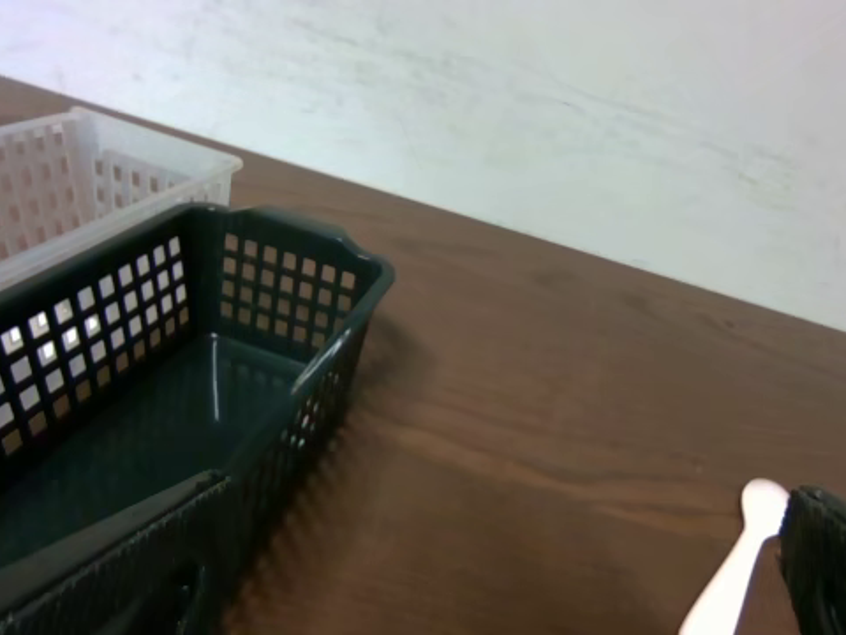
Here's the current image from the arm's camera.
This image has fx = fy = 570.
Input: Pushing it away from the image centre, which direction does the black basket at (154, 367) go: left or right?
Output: left
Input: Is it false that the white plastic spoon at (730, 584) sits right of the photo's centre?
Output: no
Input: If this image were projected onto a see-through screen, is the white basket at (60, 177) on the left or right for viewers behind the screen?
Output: right
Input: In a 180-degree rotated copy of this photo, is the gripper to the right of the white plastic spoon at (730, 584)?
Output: yes
